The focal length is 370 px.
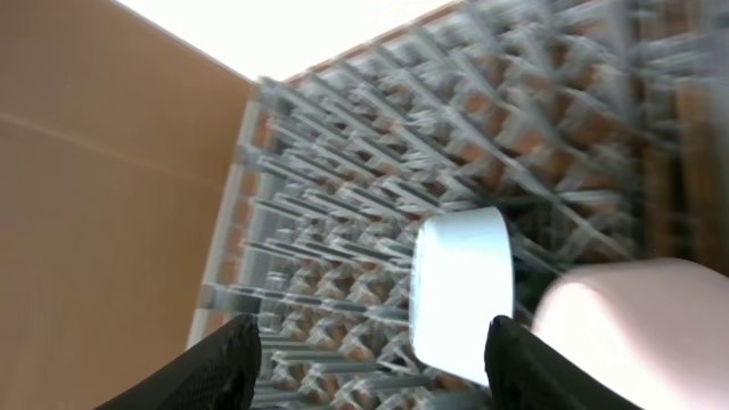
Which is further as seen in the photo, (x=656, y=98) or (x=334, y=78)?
(x=334, y=78)

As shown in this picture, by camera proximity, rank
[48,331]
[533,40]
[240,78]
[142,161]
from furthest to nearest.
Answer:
[240,78] → [142,161] → [48,331] → [533,40]

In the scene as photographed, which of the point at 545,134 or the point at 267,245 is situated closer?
the point at 545,134

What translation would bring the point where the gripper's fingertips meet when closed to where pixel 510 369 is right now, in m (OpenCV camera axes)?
(0.032, 0.002, -0.016)

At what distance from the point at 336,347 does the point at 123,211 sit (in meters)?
0.394

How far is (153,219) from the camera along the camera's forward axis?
1.903 ft

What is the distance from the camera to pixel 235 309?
47.5 cm

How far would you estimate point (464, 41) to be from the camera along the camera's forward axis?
392 millimetres

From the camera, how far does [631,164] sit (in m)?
0.261

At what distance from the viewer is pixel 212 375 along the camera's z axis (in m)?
0.069

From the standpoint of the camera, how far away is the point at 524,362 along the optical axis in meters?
0.073

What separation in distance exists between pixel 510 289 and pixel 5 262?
585 mm

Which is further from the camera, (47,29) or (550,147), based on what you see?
(47,29)

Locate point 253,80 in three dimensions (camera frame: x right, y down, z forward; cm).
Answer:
(-21.9, -24.1, 70.9)

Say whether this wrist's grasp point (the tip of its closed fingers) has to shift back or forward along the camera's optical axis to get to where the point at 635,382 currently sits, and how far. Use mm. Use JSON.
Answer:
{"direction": "forward", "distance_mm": 47}

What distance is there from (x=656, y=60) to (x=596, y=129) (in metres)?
0.062

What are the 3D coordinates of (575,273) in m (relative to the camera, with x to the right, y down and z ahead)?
(0.109, 0.036, 0.193)

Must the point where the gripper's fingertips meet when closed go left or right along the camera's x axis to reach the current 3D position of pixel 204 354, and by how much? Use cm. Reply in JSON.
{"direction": "left", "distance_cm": 3.0}

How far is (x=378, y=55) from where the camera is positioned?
0.445 m

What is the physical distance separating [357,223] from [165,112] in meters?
0.401

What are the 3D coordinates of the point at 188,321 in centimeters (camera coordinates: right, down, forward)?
(-29.7, 19.3, 61.0)

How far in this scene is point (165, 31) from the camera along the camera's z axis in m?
0.605

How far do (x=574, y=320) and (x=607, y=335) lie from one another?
0.074ft

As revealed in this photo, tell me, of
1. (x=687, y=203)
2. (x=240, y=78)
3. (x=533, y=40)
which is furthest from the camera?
(x=240, y=78)

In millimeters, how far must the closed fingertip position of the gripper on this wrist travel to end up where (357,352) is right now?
303

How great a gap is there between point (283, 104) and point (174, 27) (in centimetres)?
24.5

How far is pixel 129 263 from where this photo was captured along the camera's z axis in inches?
21.78
